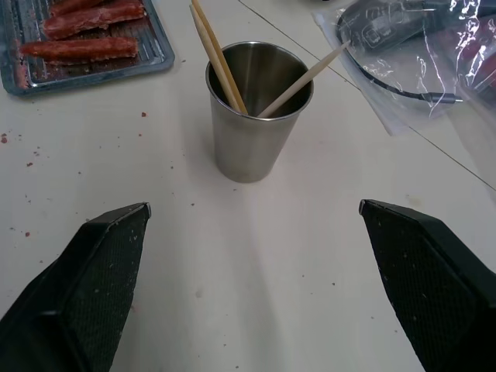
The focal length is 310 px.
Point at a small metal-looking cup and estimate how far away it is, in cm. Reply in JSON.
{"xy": [249, 142], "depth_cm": 20.3}
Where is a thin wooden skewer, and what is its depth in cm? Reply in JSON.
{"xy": [202, 31], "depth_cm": 18.6}
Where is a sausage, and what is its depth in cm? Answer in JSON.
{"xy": [63, 26], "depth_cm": 29.4}
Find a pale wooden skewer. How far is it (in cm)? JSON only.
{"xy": [321, 65], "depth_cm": 18.8}
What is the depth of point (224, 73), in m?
0.195
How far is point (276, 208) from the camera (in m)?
0.251
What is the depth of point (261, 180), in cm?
25.9
